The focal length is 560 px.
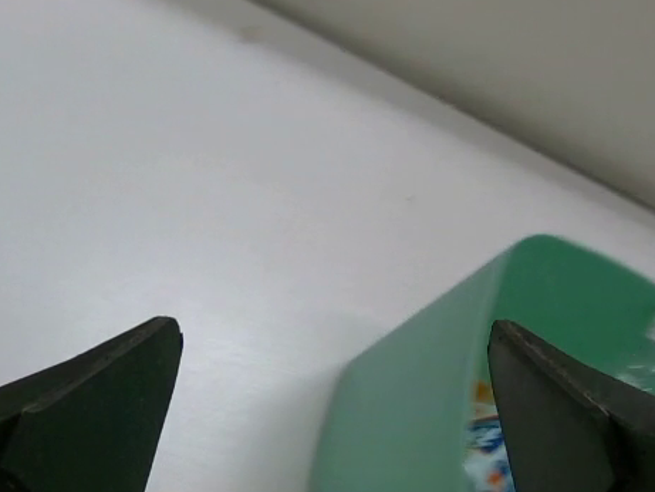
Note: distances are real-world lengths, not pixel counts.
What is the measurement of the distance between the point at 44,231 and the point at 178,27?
0.265 m

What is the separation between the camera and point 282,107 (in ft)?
2.004

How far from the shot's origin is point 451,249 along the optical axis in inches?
24.51

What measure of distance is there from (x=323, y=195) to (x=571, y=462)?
50.7 centimetres

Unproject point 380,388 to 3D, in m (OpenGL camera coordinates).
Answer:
(0.037, -0.101, -0.389)

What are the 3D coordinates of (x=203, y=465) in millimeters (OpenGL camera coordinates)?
(-99, -177, -445)

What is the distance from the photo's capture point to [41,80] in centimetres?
52.4

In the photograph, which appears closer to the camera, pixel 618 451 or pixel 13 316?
pixel 618 451

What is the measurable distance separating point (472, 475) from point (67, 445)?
0.314 meters

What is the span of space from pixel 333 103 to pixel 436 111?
142 millimetres

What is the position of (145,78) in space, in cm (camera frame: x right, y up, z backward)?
(-17.9, 16.5, -56.4)

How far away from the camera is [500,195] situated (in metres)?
0.683

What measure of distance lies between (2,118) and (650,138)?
75.3 centimetres

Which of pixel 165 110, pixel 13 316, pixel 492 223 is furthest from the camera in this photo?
pixel 492 223

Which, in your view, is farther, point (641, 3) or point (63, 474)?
point (641, 3)

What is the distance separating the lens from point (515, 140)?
736mm

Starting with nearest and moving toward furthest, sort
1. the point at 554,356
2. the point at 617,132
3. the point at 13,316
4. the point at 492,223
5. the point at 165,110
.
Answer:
the point at 554,356
the point at 13,316
the point at 165,110
the point at 492,223
the point at 617,132

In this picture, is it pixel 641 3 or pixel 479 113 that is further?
pixel 479 113

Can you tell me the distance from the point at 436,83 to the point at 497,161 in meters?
0.131

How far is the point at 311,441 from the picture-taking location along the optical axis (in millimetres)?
484

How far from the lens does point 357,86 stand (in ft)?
2.177

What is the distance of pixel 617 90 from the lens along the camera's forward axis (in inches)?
26.71

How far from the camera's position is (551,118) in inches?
29.14
